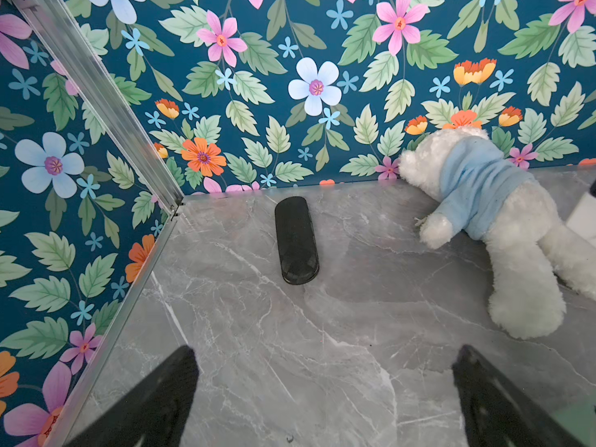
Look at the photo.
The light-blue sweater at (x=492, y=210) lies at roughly 0.350m from the camera.
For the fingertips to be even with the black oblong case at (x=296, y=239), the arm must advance 0.297m.
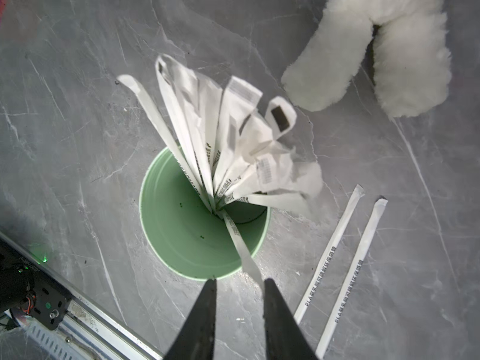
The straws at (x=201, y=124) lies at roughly 0.100m from the camera.
